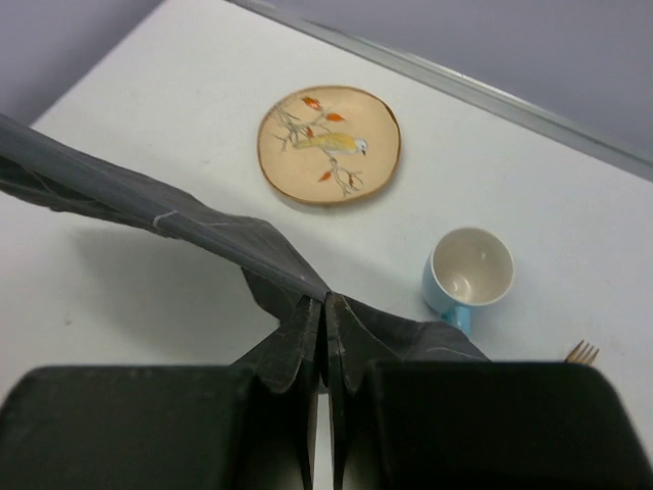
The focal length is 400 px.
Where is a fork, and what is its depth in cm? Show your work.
Position in the image: (583, 352)
Edges: (572, 349), (593, 361)
Apparent span = √((593 − 572)² + (361 − 349)²) = 24 px
True span ≈ 2.5 cm
Depth = focal length × true span / apparent span = 400 × 2.5 / 24 = 41.7 cm
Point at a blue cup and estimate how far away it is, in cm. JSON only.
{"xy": [469, 267], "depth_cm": 45.9}
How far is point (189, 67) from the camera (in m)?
0.648
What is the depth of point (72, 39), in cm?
64.9
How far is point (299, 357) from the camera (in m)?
0.084
